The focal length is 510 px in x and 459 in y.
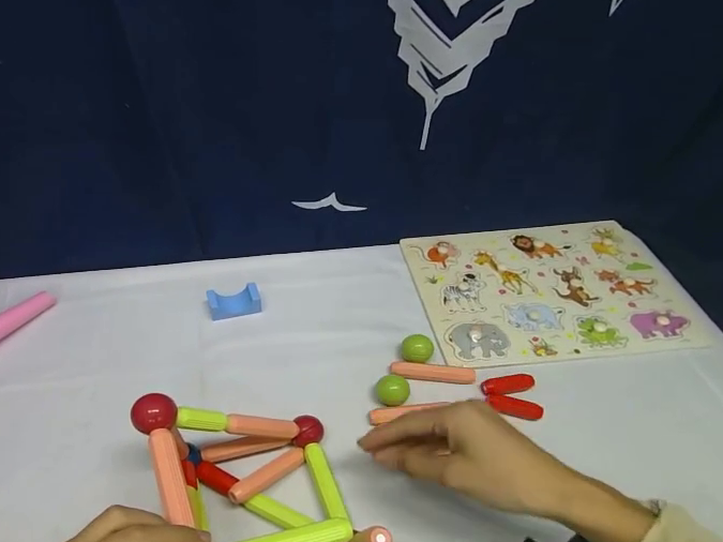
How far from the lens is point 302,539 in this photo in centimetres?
30.5

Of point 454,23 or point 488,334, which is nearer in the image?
point 454,23

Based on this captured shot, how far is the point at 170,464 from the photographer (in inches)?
12.66

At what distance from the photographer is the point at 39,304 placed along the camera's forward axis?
55.4 cm

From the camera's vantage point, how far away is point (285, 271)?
0.658 meters

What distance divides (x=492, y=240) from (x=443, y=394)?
0.275m

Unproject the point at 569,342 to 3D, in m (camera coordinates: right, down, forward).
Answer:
(0.227, 0.091, 0.615)

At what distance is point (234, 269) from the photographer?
64.9cm

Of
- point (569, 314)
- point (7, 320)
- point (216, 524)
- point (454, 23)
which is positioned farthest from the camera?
point (569, 314)

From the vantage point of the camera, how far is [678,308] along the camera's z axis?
0.664m

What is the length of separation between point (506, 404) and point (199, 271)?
396 mm

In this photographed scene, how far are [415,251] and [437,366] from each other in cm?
20.0

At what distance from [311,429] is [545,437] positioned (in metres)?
0.224

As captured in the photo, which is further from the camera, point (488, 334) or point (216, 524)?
point (488, 334)

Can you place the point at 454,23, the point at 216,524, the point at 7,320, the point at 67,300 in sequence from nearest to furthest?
the point at 216,524
the point at 454,23
the point at 7,320
the point at 67,300

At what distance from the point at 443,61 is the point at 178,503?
462mm

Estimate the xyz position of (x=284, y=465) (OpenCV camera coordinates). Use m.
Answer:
(-0.070, 0.199, 0.452)

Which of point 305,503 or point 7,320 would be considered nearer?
point 305,503

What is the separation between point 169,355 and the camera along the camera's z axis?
54.2cm

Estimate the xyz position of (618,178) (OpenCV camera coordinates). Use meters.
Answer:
(0.296, -0.117, 0.680)

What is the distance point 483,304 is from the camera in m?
0.643

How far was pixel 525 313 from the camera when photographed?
637 millimetres

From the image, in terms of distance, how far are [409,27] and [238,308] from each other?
35.2 cm
